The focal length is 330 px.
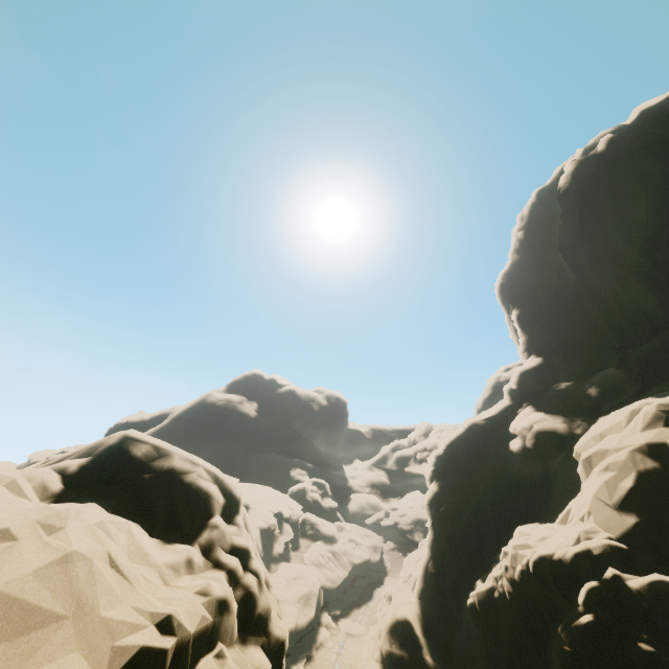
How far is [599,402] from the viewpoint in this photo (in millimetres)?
23250

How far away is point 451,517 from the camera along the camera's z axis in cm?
2600

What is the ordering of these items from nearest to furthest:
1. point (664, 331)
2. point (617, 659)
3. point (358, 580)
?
point (617, 659), point (664, 331), point (358, 580)

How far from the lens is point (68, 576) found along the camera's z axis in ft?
12.2

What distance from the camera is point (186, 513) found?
7.21 m

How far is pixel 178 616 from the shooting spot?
442 centimetres

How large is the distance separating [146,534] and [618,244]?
34924mm

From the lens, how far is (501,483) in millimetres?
25250

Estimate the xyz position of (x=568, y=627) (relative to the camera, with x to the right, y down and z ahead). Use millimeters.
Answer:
(9653, 12114, 13820)

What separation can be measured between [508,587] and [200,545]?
713 inches

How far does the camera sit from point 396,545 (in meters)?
55.8

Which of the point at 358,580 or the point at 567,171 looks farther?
the point at 358,580

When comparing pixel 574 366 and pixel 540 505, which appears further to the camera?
pixel 574 366

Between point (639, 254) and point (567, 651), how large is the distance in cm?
2688

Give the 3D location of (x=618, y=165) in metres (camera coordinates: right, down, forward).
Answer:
(22.07, -13.13, 26.02)

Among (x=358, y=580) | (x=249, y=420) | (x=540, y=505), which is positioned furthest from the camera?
(x=249, y=420)

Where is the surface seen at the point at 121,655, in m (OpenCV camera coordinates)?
(-2.28, 3.45, 3.59)

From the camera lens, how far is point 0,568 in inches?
125

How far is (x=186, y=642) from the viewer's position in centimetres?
442

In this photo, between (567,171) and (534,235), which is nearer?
(567,171)

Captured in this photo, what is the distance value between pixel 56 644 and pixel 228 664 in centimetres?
304

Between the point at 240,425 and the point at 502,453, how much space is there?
60.0 metres

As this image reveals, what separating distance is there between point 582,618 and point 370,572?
1552 inches
